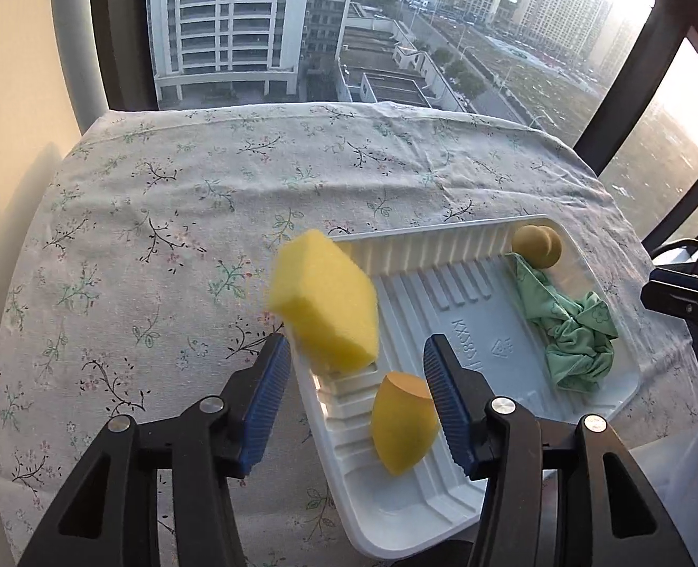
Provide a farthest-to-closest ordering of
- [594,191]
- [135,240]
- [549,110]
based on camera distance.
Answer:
[549,110], [594,191], [135,240]

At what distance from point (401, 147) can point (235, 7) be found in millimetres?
427

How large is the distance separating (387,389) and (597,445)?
118 millimetres

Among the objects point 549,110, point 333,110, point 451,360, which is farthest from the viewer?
point 549,110

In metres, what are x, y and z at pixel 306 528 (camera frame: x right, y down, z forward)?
(-0.024, 0.140, 0.145)

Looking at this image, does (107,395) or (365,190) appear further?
(365,190)

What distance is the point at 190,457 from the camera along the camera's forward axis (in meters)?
0.06

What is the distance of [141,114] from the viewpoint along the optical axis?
1.013 feet

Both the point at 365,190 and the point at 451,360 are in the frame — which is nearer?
the point at 451,360

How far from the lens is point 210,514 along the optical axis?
0.151 feet

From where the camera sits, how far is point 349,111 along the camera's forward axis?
1.164 feet

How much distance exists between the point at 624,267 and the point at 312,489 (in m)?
0.43

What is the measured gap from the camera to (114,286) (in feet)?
0.64

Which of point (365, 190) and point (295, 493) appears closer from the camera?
point (295, 493)

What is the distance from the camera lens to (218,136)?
29.7cm

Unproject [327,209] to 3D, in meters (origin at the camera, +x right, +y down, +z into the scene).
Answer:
(-0.018, -0.062, 0.267)

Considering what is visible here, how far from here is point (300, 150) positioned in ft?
0.99

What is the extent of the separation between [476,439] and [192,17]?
0.67 meters

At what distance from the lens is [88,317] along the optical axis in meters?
0.18

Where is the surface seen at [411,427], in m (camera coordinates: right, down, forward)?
(0.031, 0.073, 0.152)

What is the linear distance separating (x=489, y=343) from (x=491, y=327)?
0.046ft

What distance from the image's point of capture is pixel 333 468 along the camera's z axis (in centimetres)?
14.1
